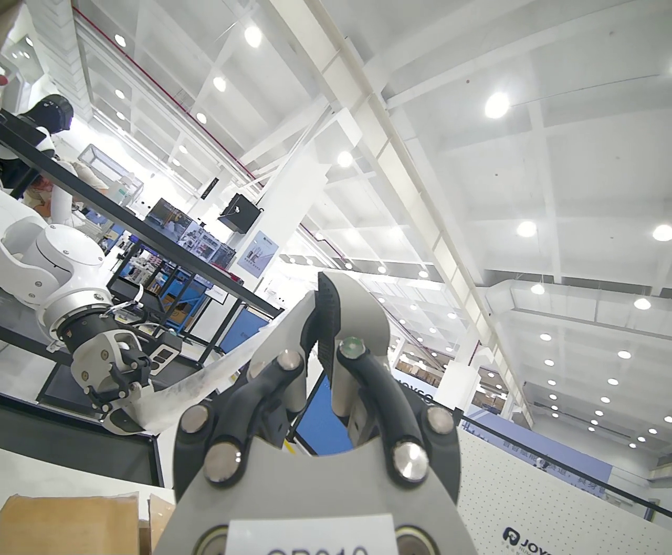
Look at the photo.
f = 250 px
Based on this photo, what's the distance between point (568, 267) and the ceiling at (473, 157)? (in feet) No need to be exact. Digits only.
Answer:
7
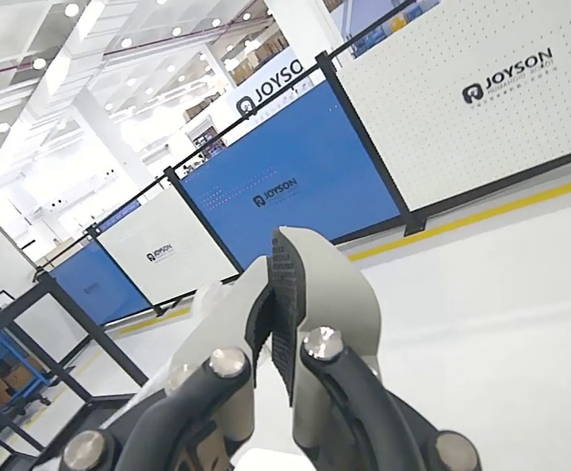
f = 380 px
Based on this photo, what's the distance between point (402, 239) and point (488, 152)? (in feet) No need to be exact. Digits only.
Answer:
2
